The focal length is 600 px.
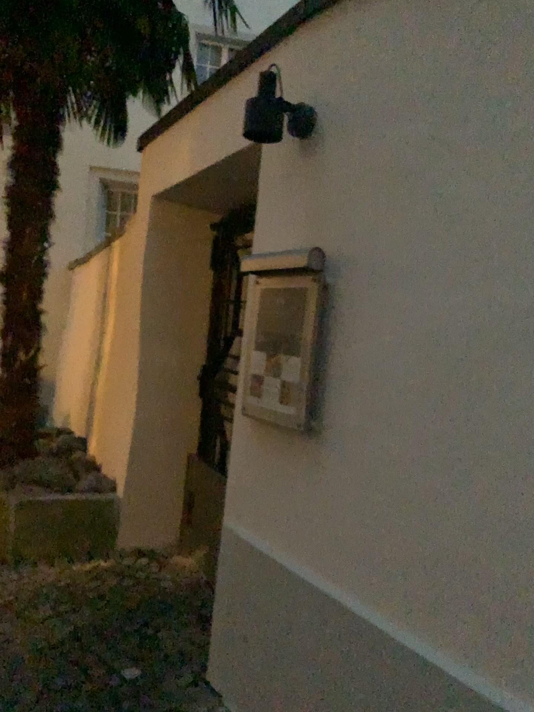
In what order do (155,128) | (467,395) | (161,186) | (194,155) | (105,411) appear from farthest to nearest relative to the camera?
(105,411)
(155,128)
(161,186)
(194,155)
(467,395)

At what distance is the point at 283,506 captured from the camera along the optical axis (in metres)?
1.99

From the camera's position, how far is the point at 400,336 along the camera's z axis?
1627mm

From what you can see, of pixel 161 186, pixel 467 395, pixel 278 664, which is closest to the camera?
pixel 467 395

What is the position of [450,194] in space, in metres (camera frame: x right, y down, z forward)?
(0.48, -0.40, 1.54)

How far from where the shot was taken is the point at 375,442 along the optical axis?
65.5 inches

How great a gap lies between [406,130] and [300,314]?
627 millimetres

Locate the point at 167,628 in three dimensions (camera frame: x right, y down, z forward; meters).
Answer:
(-0.44, 1.25, 2.65)

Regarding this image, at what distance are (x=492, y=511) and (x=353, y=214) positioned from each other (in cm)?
95

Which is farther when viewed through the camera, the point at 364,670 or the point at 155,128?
the point at 155,128

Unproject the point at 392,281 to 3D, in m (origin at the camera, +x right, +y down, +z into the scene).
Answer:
(0.35, -0.19, 1.67)

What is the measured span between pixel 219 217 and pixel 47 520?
204 cm

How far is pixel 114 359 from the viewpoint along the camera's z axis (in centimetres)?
427

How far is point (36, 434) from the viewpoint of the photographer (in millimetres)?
4492

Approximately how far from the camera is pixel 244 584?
212cm

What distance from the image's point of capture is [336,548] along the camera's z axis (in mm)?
1753

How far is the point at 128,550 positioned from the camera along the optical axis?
3543 mm

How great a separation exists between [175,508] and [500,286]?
8.91 ft

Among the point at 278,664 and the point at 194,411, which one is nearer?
the point at 278,664

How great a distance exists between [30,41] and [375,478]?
3597 millimetres

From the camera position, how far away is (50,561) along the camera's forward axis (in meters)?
3.34

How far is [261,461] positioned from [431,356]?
2.72 feet

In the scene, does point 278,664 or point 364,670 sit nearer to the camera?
point 364,670
